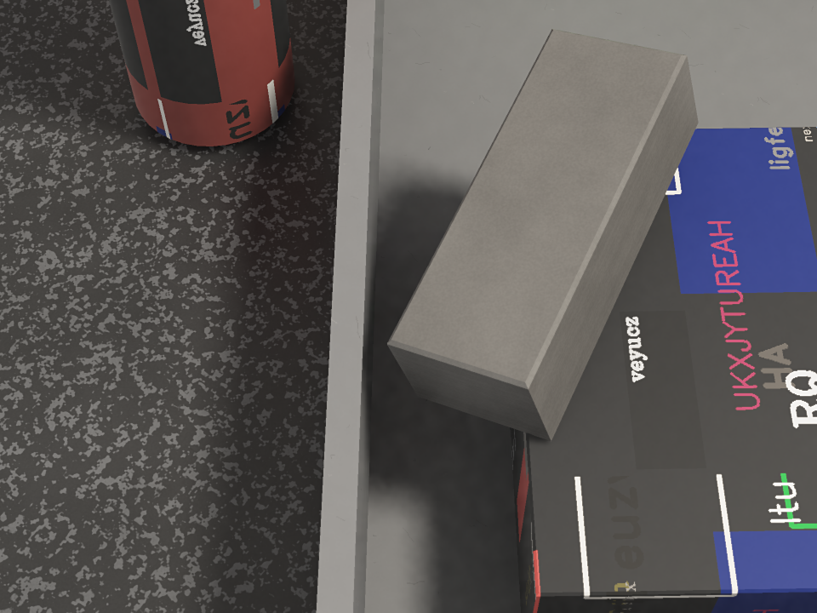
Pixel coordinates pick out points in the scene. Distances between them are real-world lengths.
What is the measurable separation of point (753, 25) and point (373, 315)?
0.21 metres

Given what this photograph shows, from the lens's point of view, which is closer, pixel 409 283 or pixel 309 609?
pixel 309 609

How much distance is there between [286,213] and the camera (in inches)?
21.73

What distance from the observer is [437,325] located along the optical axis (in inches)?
16.47

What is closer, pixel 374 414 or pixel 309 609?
pixel 309 609

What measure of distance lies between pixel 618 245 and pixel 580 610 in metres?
0.11

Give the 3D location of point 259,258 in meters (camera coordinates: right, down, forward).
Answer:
(-0.056, -0.018, 0.541)

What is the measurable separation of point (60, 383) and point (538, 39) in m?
0.24

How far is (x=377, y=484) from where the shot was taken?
48.9 cm

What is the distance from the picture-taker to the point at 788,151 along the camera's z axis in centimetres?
48.8

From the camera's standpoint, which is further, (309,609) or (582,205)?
(309,609)

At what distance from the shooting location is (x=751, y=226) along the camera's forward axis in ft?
1.55

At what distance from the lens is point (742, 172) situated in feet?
1.59

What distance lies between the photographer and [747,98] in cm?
57.7

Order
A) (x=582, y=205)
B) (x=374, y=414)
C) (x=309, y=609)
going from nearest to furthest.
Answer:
1. (x=582, y=205)
2. (x=309, y=609)
3. (x=374, y=414)

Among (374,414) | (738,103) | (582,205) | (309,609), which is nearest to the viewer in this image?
(582,205)

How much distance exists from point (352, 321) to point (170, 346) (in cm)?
10.8

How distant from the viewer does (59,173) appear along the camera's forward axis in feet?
1.85

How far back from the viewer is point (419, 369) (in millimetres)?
427

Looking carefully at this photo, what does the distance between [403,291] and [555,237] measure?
0.383 feet

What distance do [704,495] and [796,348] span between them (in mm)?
60

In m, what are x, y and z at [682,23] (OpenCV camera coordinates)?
(0.114, -0.118, 0.598)

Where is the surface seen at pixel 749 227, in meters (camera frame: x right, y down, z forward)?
(0.112, -0.026, 0.472)
